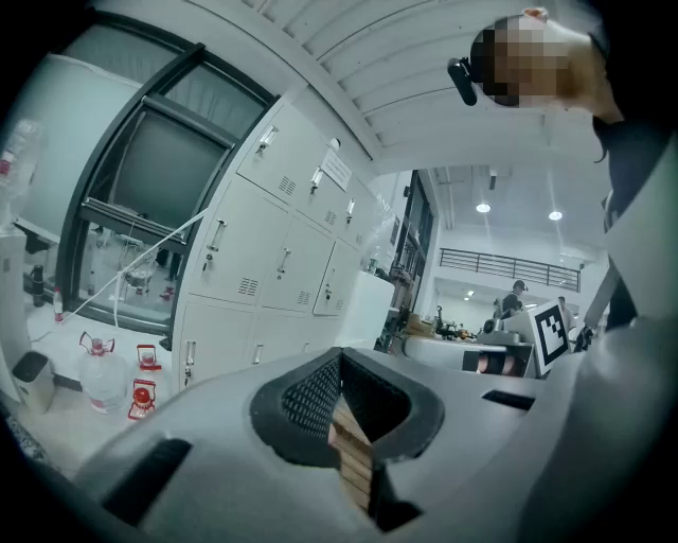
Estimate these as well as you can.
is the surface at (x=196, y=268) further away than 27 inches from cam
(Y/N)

N

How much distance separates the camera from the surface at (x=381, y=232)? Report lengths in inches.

50.6 inches

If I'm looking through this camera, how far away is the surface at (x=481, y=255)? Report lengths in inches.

167.8 inches

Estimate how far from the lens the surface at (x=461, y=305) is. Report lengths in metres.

4.704 metres

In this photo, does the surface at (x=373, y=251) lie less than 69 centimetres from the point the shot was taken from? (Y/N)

N

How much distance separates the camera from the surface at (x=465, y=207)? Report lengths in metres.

4.136 metres

